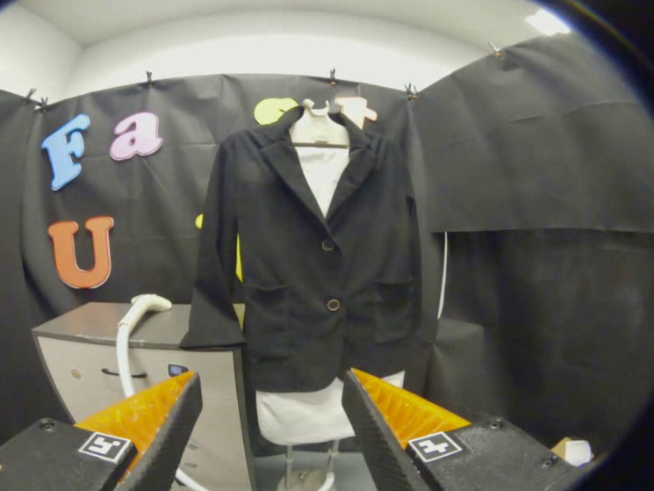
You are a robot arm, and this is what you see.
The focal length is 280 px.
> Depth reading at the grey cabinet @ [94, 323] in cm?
approx. 46.3 centimeters
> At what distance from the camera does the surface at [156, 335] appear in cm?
approx. 46.9 centimeters
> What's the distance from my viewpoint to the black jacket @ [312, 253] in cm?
approx. 51.4 centimeters
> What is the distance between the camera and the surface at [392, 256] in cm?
approx. 56.4 centimeters
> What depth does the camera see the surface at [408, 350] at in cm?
approx. 54.6 centimeters
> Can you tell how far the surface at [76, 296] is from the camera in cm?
approx. 69.9 centimeters
